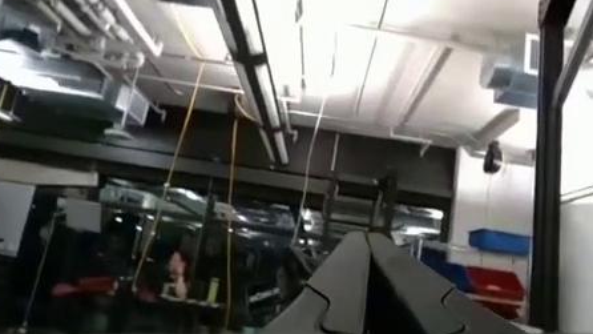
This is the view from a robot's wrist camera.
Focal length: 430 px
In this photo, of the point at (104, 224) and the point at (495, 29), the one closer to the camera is the point at (495, 29).
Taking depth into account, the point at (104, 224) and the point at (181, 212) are 67 centimetres apart.
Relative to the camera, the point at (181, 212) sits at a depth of 406 centimetres.
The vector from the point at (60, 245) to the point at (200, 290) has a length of 129 centimetres.
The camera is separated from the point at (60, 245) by 388 centimetres.
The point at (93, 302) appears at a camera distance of 368 centimetres.
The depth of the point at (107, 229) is 395 centimetres.
